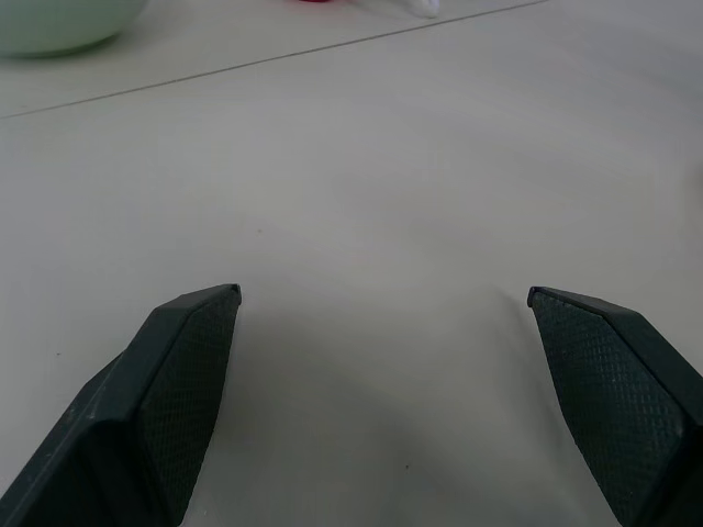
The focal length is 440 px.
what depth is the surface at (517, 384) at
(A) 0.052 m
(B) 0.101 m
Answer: B
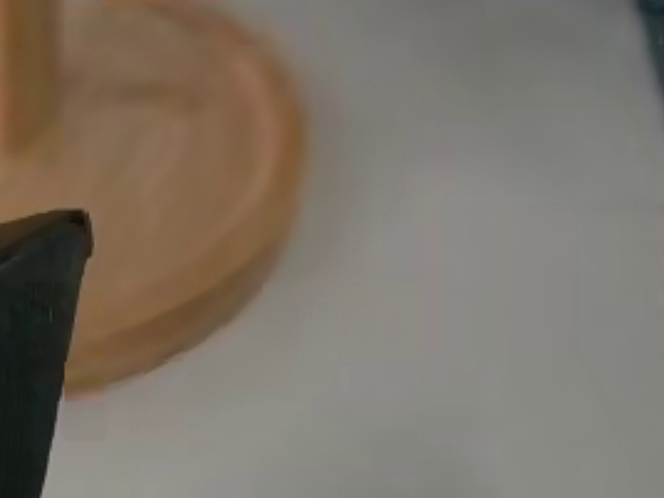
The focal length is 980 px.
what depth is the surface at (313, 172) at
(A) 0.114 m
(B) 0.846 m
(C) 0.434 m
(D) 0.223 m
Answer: D
